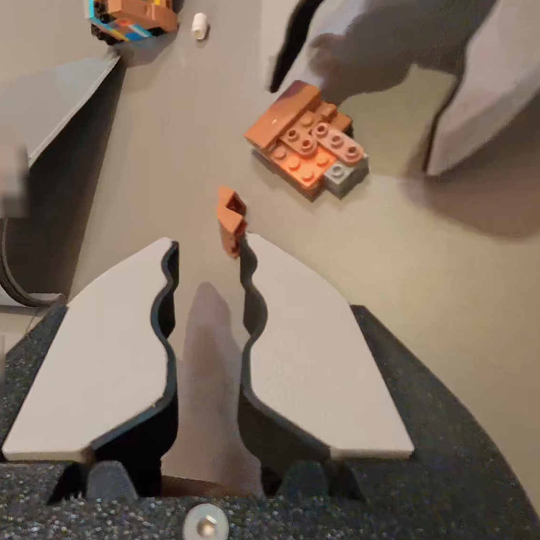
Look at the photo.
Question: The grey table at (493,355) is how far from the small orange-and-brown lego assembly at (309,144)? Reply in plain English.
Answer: The straight-line distance between the small orange-and-brown lego assembly at (309,144) and the grey table at (493,355) is 9.7 centimetres.

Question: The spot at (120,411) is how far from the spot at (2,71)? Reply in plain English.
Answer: The straight-line distance between the spot at (2,71) and the spot at (120,411) is 29.6 centimetres.

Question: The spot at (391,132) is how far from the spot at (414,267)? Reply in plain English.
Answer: The straight-line distance between the spot at (414,267) and the spot at (391,132) is 5.7 centimetres.

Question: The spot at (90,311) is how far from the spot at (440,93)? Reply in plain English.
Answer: The straight-line distance between the spot at (440,93) and the spot at (90,311) is 15.6 centimetres.

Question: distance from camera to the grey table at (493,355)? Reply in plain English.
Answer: The camera depth at the grey table at (493,355) is 13.7 centimetres.

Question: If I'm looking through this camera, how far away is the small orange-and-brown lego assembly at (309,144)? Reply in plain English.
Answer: The camera depth at the small orange-and-brown lego assembly at (309,144) is 15.5 centimetres.

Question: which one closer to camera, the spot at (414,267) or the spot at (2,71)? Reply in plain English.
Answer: The spot at (414,267) and the spot at (2,71) differ in depth, and the closer of them is the spot at (414,267).

